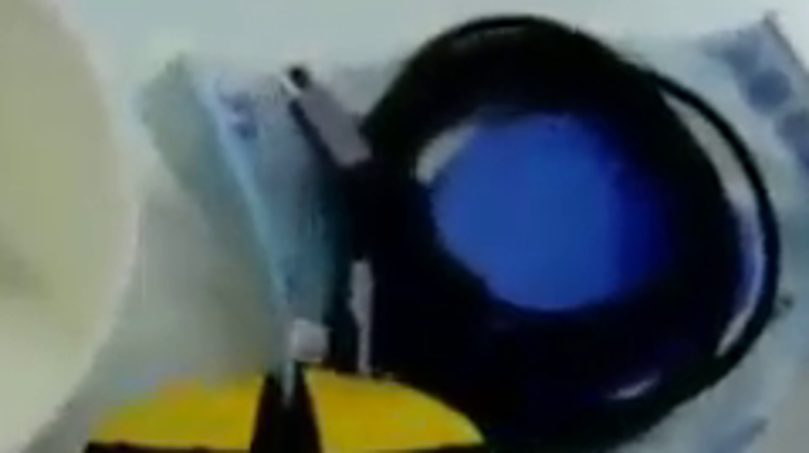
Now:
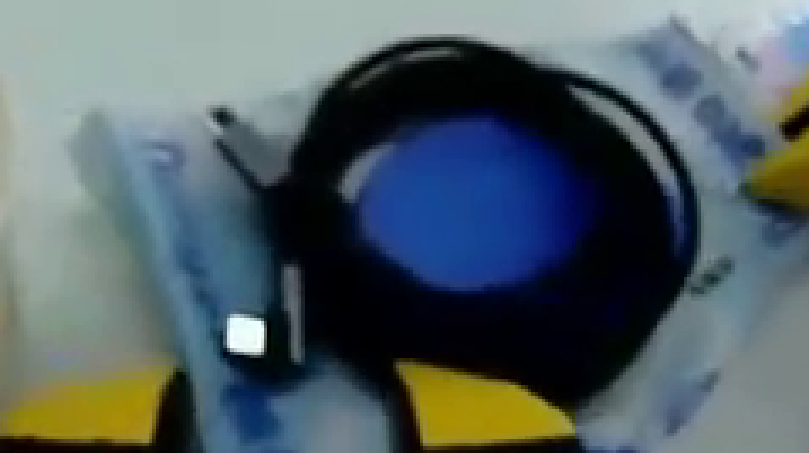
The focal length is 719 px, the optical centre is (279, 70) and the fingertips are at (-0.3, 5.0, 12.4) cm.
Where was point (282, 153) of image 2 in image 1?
[359, 128]
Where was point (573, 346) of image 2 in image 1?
[640, 384]
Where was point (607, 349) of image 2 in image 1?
[672, 389]
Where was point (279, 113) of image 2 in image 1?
[357, 81]
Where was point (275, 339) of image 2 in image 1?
[340, 347]
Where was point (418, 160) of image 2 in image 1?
[493, 153]
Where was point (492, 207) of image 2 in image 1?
[565, 216]
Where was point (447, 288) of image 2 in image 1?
[518, 305]
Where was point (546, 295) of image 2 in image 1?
[619, 325]
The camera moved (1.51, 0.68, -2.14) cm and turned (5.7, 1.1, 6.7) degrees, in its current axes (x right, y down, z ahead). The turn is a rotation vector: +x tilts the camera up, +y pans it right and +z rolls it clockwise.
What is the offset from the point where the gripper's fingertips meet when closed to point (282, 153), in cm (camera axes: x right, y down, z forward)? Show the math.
Match in image 1: (359, 128)
Lens distortion: small
With the camera's turn undone = (359, 128) rotated by (-5.7, -1.1, -6.7) degrees = (356, 191)
Disparity in x = 356 - 282 = 74 px
Pixels from centre = 356 - 279 = 77 px
Depth = (focal length * move right - pixels from centre * move ahead) / disparity = (719 * 1.51 - 77 * (-2.14)) / 74 = (1085.69 - (-164.78)) / 74 = 1250.47 / 74 = 16.9 cm
Right of the camera = (x - centre x) * depth / focal length = (282 - 279) * 16.9 / 719 = 0.1 cm
Down from the camera = (y - centre y) * depth / focal length = (153 - 70) * 16.9 / 719 = 2.0 cm
Offset = (right, down, depth) - fingertips = (0.1, 2.0, 16.9) - (-0.3, 5.0, 12.4) = (0.4, -3.0, 4.5) cm
Between the fingers? no
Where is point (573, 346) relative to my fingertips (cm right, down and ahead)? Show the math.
Match in image 1: (640, 384)
Lens distortion: too large to triangulate
Depth ≈ 14.7 cm
Right of the camera ≈ 6.8 cm
Down from the camera ≈ 6.4 cm
Offset = (right, down, depth) - fingertips = (6.8, 6.4, 14.7) - (-0.3, 5.0, 12.4) = (7.1, 1.4, 2.3) cm
Between the fingers? no
